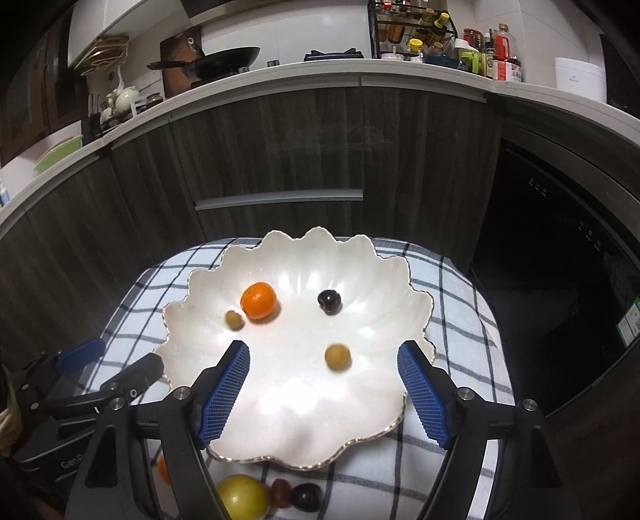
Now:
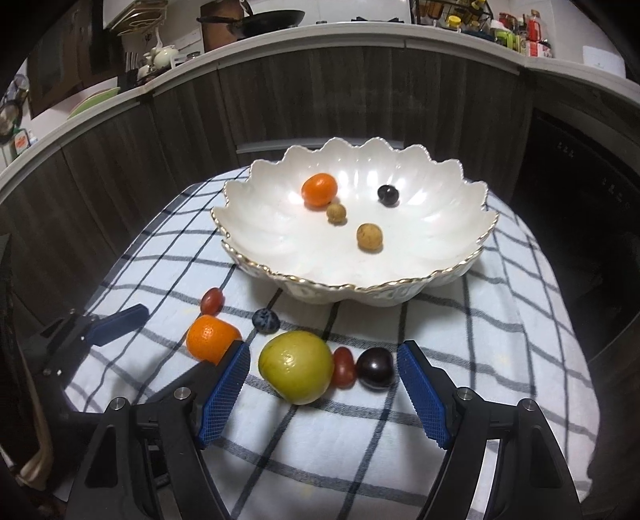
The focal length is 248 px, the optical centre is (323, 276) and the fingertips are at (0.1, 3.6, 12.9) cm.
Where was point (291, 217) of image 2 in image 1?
[232, 332]
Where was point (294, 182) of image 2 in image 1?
[235, 289]
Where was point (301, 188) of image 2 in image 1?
[240, 300]
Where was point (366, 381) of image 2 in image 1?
[299, 508]
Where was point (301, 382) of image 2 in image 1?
[244, 514]
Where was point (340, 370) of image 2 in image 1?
[277, 498]
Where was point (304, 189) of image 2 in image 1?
[243, 301]
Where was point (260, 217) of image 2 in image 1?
[200, 336]
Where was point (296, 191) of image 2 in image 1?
[237, 300]
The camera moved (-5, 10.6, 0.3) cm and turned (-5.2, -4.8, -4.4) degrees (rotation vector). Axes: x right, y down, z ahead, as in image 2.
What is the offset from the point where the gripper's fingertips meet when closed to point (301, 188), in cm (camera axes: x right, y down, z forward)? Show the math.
Same point in image 1: (240, 300)
Lens distortion: small
With the camera's turn undone = (240, 300) rotated by (5.2, 4.8, 4.4) degrees = (262, 272)
Parallax in y = 272 - 188 = 84 px
Pixels from centre = 272 - 276 = -4 px
Depth = (focal length * move down - pixels from centre * move ahead) / parallax = (248 * 10.6 - (-4) * 0.3) / 84 = (2628.8 - (-1.2)) / 84 = 2630 / 84 = 31.3 cm
Right of the camera ≈ -3.0 cm
Down from the camera ≈ -11.6 cm
Offset = (right, down, depth) - fingertips = (-3.0, -11.6, 31.3) - (0.1, 3.6, 12.9) = (-3.1, -15.2, 18.4) cm
Between the fingers? no
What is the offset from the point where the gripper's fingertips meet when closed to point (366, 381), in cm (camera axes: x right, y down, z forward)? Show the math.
Same point in image 1: (299, 508)
Lens distortion: too large to triangulate
Depth by eye ≈ 14.9 cm
Right of the camera ≈ 2.8 cm
Down from the camera ≈ 6.9 cm
Offset = (right, down, depth) - fingertips = (2.8, 6.9, 14.9) - (0.1, 3.6, 12.9) = (2.7, 3.3, 2.0) cm
Between the fingers? no
